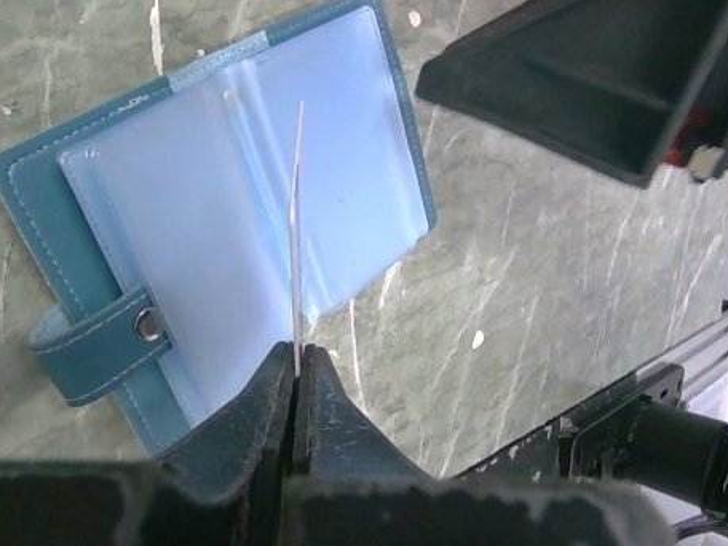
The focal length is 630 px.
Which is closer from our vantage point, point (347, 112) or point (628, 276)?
point (347, 112)

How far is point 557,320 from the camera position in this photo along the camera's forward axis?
0.389 metres

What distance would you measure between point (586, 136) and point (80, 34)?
151 millimetres

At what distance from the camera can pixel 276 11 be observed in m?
0.211

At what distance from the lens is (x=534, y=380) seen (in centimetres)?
37.9

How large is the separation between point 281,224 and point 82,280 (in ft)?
0.227

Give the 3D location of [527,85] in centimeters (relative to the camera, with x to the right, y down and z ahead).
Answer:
(5.1, -5.9, 20.0)

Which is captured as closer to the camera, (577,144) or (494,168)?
(577,144)

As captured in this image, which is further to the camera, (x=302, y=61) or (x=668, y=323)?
(x=668, y=323)

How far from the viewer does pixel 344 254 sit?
240 millimetres

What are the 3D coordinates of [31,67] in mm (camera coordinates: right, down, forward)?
(-87, -54, 159)

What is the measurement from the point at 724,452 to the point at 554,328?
15.7 cm

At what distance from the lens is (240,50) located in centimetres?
20.0

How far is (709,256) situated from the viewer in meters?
0.585

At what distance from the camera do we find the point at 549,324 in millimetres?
383

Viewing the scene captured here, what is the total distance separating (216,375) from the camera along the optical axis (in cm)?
20.0

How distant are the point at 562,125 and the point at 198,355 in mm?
135

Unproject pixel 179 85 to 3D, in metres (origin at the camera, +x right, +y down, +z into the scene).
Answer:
(-0.055, -0.056, 0.184)

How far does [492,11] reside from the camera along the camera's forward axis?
0.297 metres

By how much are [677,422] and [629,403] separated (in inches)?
1.31

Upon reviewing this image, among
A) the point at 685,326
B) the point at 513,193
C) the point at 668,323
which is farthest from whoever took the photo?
the point at 685,326

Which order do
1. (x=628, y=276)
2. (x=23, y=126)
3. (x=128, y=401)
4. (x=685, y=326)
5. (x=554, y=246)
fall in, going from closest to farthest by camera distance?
(x=23, y=126)
(x=128, y=401)
(x=554, y=246)
(x=628, y=276)
(x=685, y=326)

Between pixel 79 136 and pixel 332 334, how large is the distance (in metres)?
0.126
